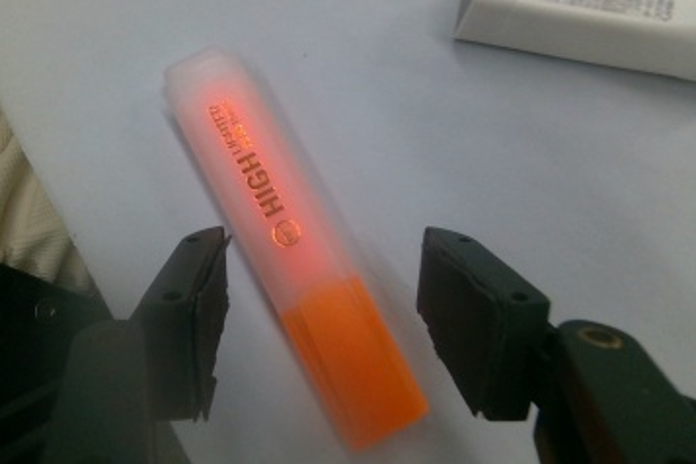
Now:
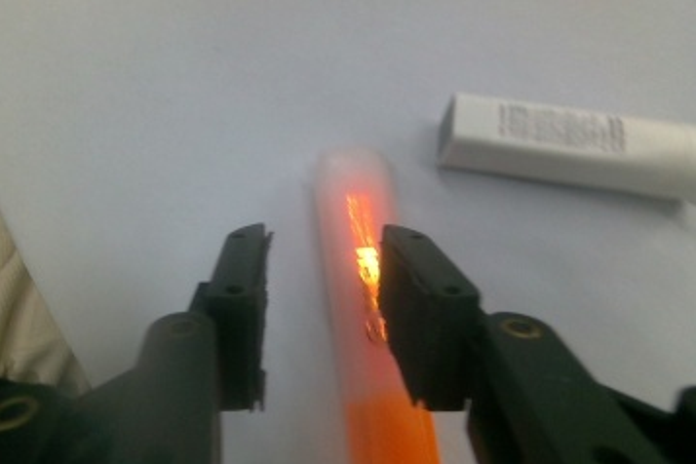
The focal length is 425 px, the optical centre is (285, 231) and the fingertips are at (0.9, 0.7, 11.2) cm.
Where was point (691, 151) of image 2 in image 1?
out of view
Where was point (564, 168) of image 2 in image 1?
[596, 40]
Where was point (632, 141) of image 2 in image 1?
[681, 6]
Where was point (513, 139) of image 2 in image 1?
[544, 1]
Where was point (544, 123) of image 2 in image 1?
out of view
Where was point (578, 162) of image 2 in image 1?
[614, 33]
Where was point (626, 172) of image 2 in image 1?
[669, 48]
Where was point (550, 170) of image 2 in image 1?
[580, 43]
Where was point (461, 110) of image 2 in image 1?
out of view
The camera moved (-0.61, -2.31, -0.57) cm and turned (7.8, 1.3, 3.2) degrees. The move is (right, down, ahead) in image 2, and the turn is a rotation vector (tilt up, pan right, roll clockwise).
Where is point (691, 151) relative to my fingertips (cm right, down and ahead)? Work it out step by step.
Match in image 1: out of view, so can't triangulate
Estimated depth ≈ 13.0 cm
Right of the camera = (x − centre x) × depth ÷ focal length = (691 − 285) × 13.0 ÷ 425 = 12.4 cm
Down from the camera = (y − centre y) × depth ÷ focal length = (151 − 231) × 13.0 ÷ 425 = -2.4 cm
From the fingertips = (right, down, depth) − fingertips = (12.4, -2.4, 13.0) − (0.9, 0.7, 11.2) = (11.5, -3.1, 1.8) cm
Would closing now pinch that exact spot? no
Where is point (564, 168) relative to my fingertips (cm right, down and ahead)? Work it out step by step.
Match in image 1: (596, 40)
Lens distortion: small
Without the rotation = (596, 40) rotated by (-7.8, -1.3, -3.2) degrees = (557, 93)
Disparity in y = 93 − 168 = -75 px
Pixels from centre = 93 − 231 = -138 px
Depth = (focal length × move down − pixels from centre × move ahead) ÷ disparity = (425 × (-2.31) − (-138) × (-0.57)) ÷ (-75) = (-981.75 − 78.66) ÷ (-75) = -1060.41 ÷ (-75) = 14.1 cm
Right of the camera = (x − centre x) × depth ÷ focal length = (564 − 285) × 14.1 ÷ 425 = 9.3 cm
Down from the camera = (y − centre y) × depth ÷ focal length = (168 − 231) × 14.1 ÷ 425 = -2.1 cm
From the fingertips = (right, down, depth) − fingertips = (9.3, -2.1, 14.1) − (0.9, 0.7, 11.2) = (8.4, -2.8, 2.9) cm
Would closing now pinch that exact spot? no
